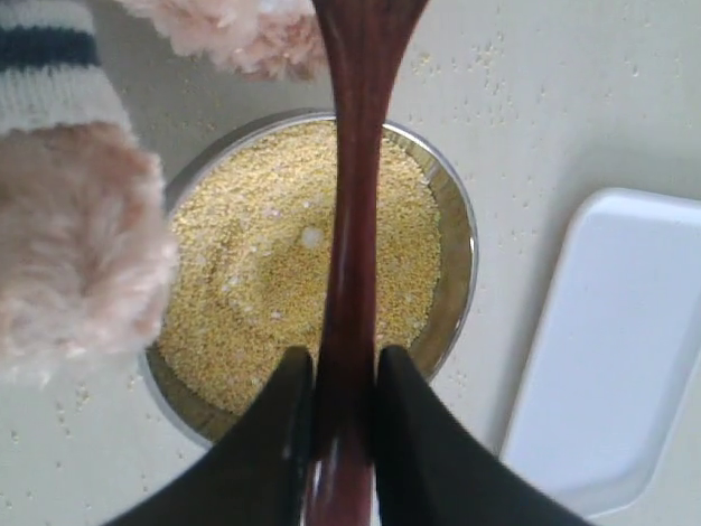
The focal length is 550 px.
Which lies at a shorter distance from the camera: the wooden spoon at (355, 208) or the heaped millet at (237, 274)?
wooden spoon
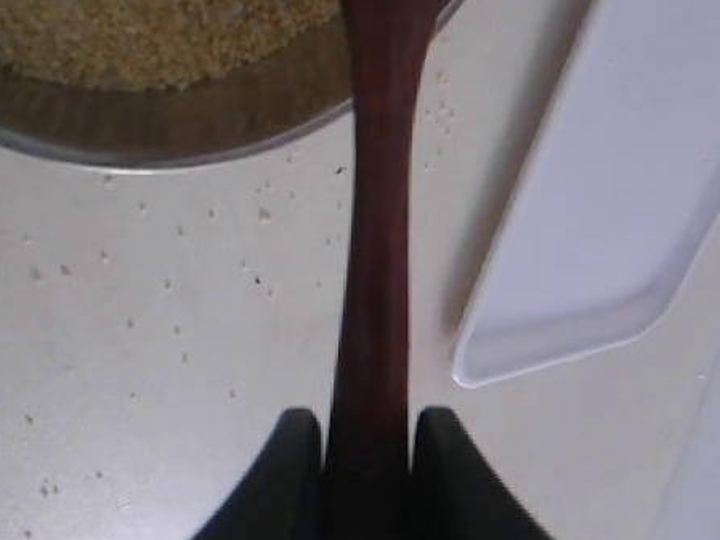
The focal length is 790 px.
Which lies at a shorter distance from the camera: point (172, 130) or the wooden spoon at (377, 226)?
wooden spoon at (377, 226)
